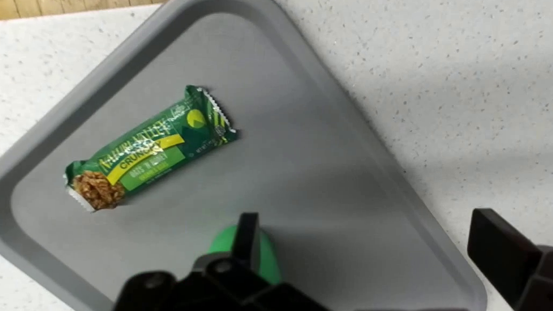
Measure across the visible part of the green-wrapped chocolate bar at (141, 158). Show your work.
Real size ≈ 13.1 cm
Endpoints: (79, 200), (218, 107)
Size in the image = √((218 - 79)² + (200 - 107)²) = 167 px
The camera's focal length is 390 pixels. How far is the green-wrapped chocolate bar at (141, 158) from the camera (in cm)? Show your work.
Depth = focal length · real size / size in the image = 390 · 13.1 / 167 = 30.6 cm
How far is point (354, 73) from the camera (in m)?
0.309
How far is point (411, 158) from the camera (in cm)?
34.0
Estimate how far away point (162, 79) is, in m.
0.302
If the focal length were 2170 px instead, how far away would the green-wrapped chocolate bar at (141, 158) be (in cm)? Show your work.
Depth = focal length · real size / size in the image = 2170 · 13.1 / 167 = 170.2 cm
